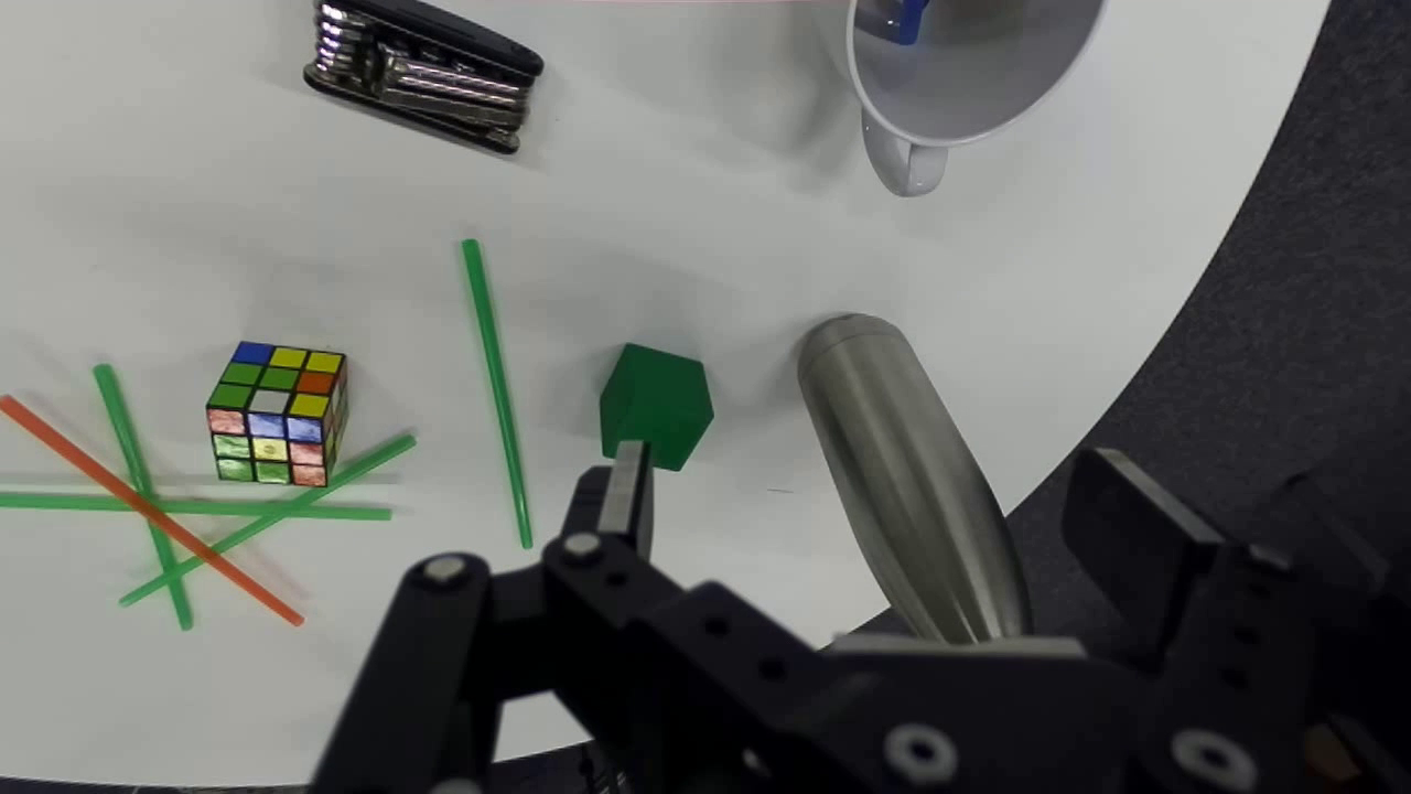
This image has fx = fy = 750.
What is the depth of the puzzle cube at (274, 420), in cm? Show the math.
Real size ≈ 7.6 cm
Edges: (267, 484), (283, 345)
Size in pixels = √((283 - 267)² + (484 - 345)²) = 140 px
Depth = focal length × real size / size in pixels = 750 × 7.6 / 140 = 40.7 cm
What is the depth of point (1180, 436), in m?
1.74
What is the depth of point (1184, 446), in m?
1.77
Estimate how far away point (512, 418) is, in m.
0.47
